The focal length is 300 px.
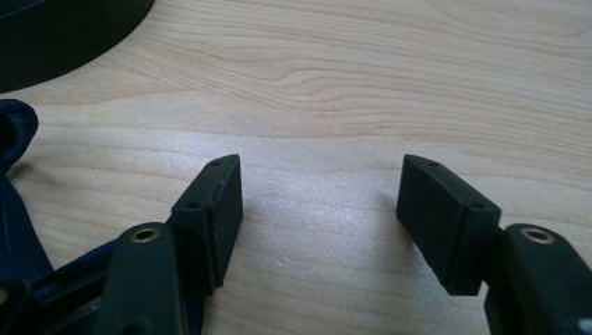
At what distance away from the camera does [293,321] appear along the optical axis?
9.1cm

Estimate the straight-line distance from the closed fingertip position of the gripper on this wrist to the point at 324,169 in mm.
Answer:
8

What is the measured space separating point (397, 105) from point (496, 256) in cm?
8.3

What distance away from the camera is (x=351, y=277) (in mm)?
98

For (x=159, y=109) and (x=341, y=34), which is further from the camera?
(x=341, y=34)

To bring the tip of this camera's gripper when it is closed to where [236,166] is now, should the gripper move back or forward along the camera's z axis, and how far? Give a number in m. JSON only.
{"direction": "back", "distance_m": 0.023}

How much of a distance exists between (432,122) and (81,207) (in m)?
0.141

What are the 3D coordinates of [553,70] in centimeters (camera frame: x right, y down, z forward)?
(12.4, -4.6, 14.4)

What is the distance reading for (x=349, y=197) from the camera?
112 mm

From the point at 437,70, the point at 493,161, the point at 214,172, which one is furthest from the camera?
the point at 437,70

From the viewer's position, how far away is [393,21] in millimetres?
161

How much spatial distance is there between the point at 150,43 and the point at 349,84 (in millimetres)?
102

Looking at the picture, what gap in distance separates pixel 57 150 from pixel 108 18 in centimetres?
6.7

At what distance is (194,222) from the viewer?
0.216ft

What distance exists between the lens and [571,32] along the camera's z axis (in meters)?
0.157

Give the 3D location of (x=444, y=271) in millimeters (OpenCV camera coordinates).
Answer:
(36, 25, 73)

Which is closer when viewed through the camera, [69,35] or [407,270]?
[407,270]

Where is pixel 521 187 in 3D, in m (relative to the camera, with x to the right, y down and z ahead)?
(0.086, 0.008, 0.115)

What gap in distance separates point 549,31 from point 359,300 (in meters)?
0.172

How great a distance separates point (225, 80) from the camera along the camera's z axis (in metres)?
0.140

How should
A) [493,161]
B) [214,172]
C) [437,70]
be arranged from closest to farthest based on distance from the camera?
[214,172] < [493,161] < [437,70]

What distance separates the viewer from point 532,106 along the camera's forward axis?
5.26 inches

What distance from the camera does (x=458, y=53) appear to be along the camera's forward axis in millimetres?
149

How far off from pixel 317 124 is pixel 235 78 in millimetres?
45

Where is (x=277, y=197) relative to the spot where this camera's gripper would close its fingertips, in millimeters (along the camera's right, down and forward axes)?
(-16, 5, -1)

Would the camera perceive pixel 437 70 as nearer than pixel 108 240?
No

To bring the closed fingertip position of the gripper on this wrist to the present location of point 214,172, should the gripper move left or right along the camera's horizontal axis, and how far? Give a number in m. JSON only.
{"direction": "left", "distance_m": 0.031}
